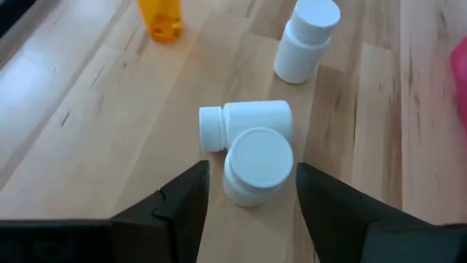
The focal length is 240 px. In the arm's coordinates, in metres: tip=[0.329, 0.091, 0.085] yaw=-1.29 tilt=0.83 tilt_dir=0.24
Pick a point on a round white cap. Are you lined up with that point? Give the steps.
Round white cap: at (254, 166)
Where the gripper would land, going straight down: (253, 184)
Offset right in the picture ≈ 0.001 m
Offset up in the picture ≈ 0.009 m
Picture right, in the arm's axes = (cos(yaw), sin(yaw)) = (cos(-1.29), sin(-1.29)) = (0.277, -0.961)
Picture up, in the arm's axes = (-sin(yaw), cos(yaw)) = (0.961, 0.277)
Move = offset right * picture right + offset up * picture up = 0.001 * (0.277, -0.961) + 0.009 * (0.961, 0.277) = (0.009, 0.002) m
Goal = tip + move = (0.329, 0.091) + (0.009, 0.002) = (0.338, 0.093) m
Distance to move = sqrt(0.009^2 + 0.002^2) = 0.009 m
Lined up (within 0.02 m)? 0.009 < 0.02, so yes
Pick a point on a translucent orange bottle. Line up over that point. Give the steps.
Translucent orange bottle: at (162, 17)
Where the gripper would land, going straight down: (253, 184)
Offset right in the picture ≈ -0.077 m
Offset up in the picture ≈ 0.168 m
Picture right, in the arm's axes = (cos(yaw), sin(yaw)) = (cos(-1.29), sin(-1.29)) = (0.277, -0.961)
Picture up, in the arm's axes = (-sin(yaw), cos(yaw)) = (0.961, 0.277)
Move = offset right * picture right + offset up * picture up = -0.077 * (0.277, -0.961) + 0.168 * (0.961, 0.277) = (0.140, 0.121) m
Goal = tip + move = (0.329, 0.091) + (0.140, 0.121) = (0.469, 0.212) m
Distance to move = sqrt(0.140^2 + 0.121^2) = 0.185 m
Lined up before the move (within 0.02 m)? 0.185 >= 0.02, so no
